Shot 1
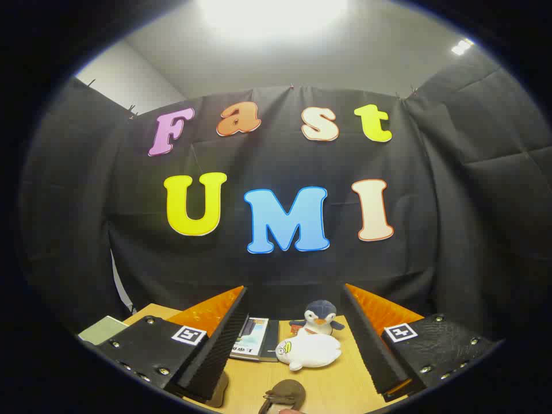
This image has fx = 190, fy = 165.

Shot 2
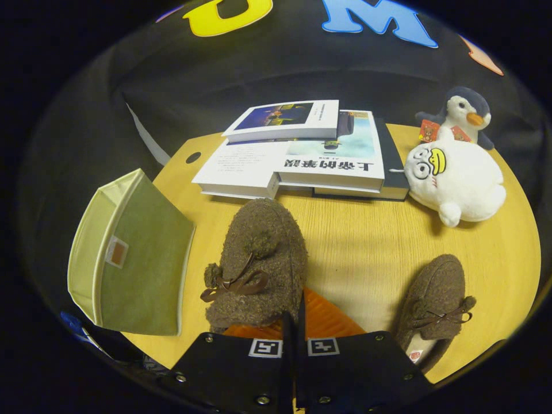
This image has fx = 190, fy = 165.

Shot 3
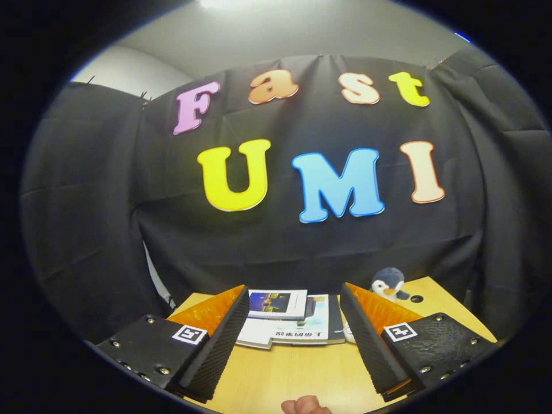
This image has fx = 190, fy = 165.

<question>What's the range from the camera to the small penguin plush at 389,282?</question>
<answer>41.8 cm</answer>
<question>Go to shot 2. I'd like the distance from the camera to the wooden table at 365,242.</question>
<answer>25.2 cm</answer>
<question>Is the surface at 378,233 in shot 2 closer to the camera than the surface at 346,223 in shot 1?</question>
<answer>Yes</answer>
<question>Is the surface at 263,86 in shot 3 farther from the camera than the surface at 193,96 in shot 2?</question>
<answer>Yes</answer>
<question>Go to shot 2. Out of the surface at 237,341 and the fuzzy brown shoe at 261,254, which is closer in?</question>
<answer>The surface at 237,341</answer>
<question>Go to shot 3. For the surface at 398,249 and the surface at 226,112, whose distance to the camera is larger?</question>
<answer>The surface at 226,112</answer>
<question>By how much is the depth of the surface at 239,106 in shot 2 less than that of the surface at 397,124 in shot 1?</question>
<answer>24.8 cm</answer>
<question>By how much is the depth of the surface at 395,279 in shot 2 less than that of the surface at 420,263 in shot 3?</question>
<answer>43.0 cm</answer>
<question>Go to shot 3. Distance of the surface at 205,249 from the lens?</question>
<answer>84.6 cm</answer>
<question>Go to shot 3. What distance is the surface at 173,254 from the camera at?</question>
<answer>89.0 cm</answer>
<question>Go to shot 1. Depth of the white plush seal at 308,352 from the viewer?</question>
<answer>35.0 cm</answer>
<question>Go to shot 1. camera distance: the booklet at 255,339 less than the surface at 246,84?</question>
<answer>Yes</answer>
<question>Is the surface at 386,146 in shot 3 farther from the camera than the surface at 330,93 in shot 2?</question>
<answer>Yes</answer>
